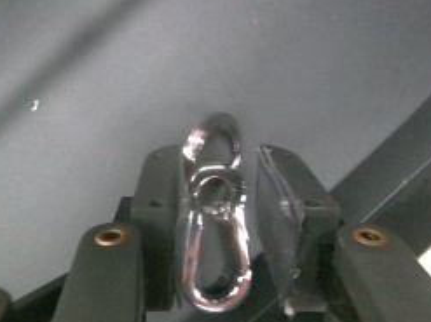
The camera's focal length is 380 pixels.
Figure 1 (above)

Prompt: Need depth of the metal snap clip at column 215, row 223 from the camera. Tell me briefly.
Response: Maybe 9.6 centimetres.

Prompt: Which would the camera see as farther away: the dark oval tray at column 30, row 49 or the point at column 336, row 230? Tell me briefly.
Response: The dark oval tray at column 30, row 49, it's more distant.

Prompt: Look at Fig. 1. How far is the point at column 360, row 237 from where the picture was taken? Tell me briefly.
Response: Maybe 7.4 centimetres.

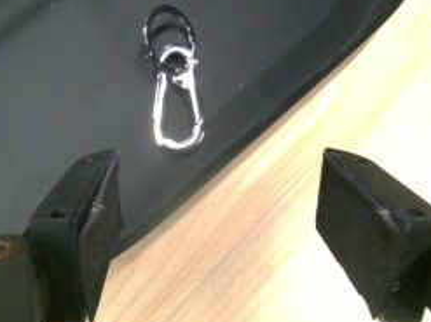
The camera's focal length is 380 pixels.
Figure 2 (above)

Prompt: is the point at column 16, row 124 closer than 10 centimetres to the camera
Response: no

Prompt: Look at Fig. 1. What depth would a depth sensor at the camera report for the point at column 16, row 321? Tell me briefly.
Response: 5.8 centimetres from the camera.

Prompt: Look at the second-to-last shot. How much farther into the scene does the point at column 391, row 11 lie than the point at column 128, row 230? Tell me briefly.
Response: 5.8 centimetres.

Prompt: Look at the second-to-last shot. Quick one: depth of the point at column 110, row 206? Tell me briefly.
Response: The camera is 12.0 centimetres from the point at column 110, row 206.

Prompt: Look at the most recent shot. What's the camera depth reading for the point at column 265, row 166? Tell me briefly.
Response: Its depth is about 18.1 centimetres.

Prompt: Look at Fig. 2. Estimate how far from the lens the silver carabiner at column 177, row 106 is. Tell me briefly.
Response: It's about 17.3 centimetres away.

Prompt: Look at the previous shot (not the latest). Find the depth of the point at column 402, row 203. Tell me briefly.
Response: It's 13.2 centimetres away.

